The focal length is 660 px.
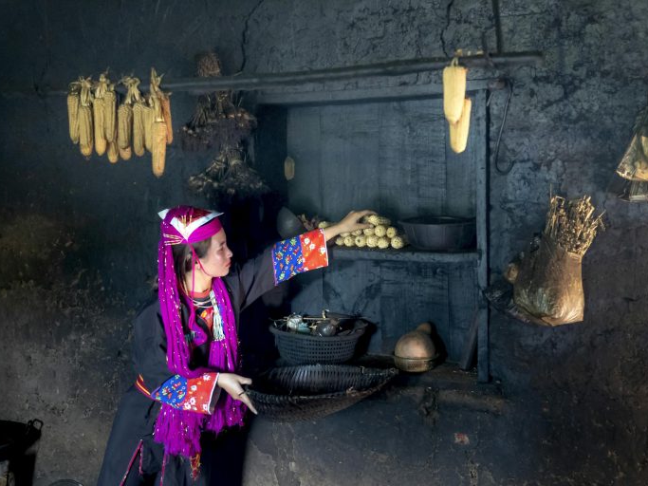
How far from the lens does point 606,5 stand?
3.18m

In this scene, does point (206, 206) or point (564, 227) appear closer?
point (564, 227)

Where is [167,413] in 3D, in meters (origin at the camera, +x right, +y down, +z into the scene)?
(-0.80, 0.88, 3.38)

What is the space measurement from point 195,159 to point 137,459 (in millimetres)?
1895

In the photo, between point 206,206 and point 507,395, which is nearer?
point 507,395

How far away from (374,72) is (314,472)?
2488 mm

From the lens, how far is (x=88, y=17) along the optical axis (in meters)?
4.52

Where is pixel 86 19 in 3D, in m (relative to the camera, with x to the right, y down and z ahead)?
(-1.63, -1.54, 4.52)

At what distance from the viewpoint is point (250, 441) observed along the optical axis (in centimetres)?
424

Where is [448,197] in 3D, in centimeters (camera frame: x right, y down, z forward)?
(77, -28, 405)

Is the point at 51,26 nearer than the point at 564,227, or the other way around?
the point at 564,227

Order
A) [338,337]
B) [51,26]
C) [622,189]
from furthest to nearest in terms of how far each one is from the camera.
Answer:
1. [51,26]
2. [338,337]
3. [622,189]

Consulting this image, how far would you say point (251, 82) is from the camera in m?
3.23

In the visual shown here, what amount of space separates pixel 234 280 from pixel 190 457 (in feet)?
3.19

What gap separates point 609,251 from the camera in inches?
129

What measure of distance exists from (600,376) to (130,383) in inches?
123

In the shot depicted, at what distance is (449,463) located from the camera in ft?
12.3

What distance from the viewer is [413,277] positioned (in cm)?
422

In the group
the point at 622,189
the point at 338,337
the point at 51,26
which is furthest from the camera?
the point at 51,26

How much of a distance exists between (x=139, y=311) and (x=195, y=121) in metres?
1.28

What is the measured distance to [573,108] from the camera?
3302 mm

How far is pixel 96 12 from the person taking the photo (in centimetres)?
449

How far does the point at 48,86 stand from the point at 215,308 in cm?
165
